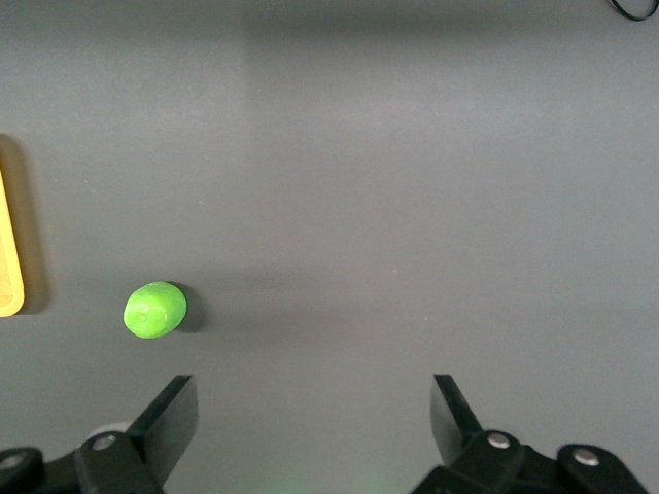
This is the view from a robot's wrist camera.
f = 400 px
Estimate the camera's range to the surface at <136, 350>. Answer in cm. Leave out the unit. 61.4
Measure how far the surface at <452, 469> and the surface at <187, 428> are from each other. Answer in cm. Leave out the unit. 9.8
If you stretched a string from the surface at <323, 210> straight to the surface at <423, 155>, how long would it be? Answer in cm. Leave out the unit. 15.5
How far away from the viewer does the surface at <423, 155> sit? Answer in cm. Leave out the unit. 54.0
What's the depth to the surface at <369, 297>? Answer in cm. Leave out the unit. 58.7
